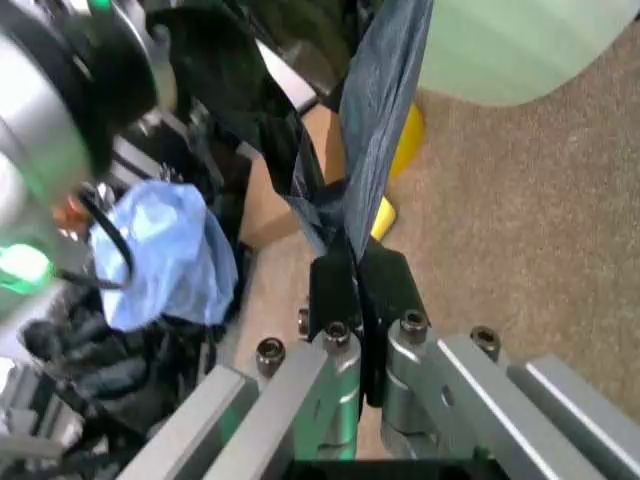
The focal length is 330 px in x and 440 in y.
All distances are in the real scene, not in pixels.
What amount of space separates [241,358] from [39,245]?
626mm

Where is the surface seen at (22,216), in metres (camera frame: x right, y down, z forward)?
(-0.124, -0.009, 0.137)

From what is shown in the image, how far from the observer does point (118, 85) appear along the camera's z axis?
165 mm

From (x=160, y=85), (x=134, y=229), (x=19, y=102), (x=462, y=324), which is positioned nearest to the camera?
(x=19, y=102)

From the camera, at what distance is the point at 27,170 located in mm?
137

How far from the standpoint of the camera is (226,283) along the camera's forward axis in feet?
2.51

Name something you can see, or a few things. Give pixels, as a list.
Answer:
- bag [380,110]

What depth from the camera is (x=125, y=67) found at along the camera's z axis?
0.552 ft

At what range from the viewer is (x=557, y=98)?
1.329ft

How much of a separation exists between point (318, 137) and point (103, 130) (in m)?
0.56

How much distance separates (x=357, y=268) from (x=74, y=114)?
0.462 ft

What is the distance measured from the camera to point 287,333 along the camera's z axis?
2.122ft

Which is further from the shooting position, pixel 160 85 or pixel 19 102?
pixel 160 85

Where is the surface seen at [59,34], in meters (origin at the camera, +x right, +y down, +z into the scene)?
(-0.120, -0.074, 0.151)

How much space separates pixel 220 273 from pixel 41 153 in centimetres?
62.8

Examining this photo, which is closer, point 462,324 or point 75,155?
point 75,155

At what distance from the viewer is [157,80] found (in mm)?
181

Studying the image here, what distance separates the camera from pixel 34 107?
0.457ft
